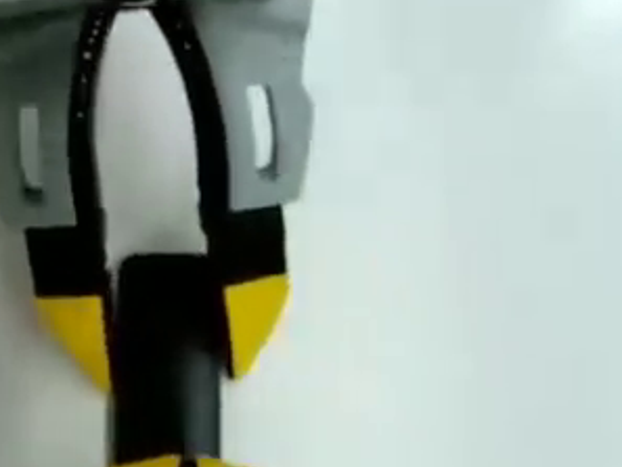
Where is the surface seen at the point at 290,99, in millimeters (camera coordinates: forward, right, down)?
(117, -4, -36)

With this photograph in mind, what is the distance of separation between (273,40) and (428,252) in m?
0.14

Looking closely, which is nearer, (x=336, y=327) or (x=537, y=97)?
(x=336, y=327)

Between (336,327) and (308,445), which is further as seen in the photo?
(336,327)

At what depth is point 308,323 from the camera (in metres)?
0.18

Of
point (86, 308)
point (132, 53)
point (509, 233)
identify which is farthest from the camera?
point (509, 233)

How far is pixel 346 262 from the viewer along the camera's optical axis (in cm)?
20.0

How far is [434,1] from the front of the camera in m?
0.31

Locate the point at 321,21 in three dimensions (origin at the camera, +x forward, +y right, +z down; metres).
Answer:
(0.258, 0.013, -0.132)

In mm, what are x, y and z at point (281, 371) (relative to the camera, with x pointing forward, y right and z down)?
(174, -10, 56)

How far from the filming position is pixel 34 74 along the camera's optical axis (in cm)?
8.8

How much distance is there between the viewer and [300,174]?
126mm

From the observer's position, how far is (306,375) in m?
0.18

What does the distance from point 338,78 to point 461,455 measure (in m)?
0.20

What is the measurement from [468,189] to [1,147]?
0.737ft

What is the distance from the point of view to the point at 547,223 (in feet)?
0.84

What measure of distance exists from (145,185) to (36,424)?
0.11 metres

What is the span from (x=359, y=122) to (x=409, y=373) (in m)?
0.13

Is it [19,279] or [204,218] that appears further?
[19,279]

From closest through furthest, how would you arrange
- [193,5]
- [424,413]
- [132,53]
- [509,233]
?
[193,5] < [424,413] < [132,53] < [509,233]

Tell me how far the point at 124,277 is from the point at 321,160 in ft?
0.36

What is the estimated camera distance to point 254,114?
213 millimetres

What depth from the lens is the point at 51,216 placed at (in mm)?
106
